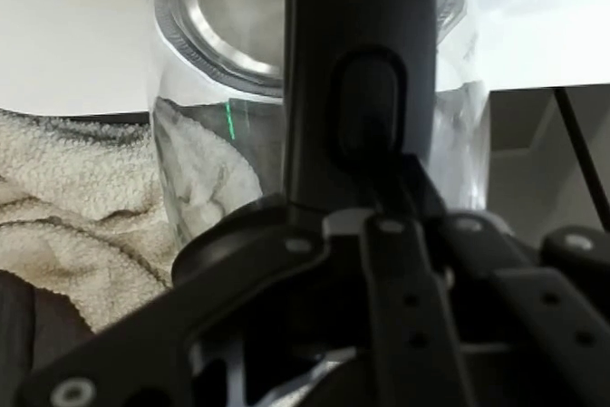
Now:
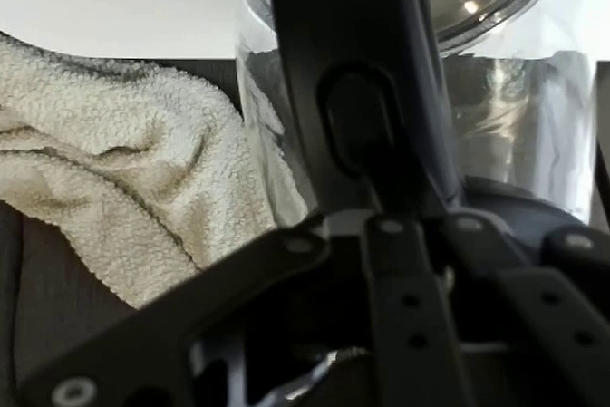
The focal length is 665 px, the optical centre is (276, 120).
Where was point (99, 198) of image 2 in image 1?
[105, 265]
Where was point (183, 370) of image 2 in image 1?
on the gripper
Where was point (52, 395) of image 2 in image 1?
on the gripper
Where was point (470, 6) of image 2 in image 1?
hidden
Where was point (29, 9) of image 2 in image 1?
out of view
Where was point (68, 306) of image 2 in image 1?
hidden
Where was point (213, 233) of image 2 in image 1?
hidden
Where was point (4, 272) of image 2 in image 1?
[14, 346]
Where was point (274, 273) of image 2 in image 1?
on the gripper
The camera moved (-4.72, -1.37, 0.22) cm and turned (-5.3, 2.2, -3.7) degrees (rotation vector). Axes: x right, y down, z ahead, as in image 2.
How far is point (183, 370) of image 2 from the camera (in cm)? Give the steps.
In image 1: it moves with the camera, so can't triangulate
Depth by eye: about 9.1 cm
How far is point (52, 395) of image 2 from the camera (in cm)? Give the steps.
In image 1: it moves with the camera, so can't triangulate
Depth by eye: about 8.4 cm
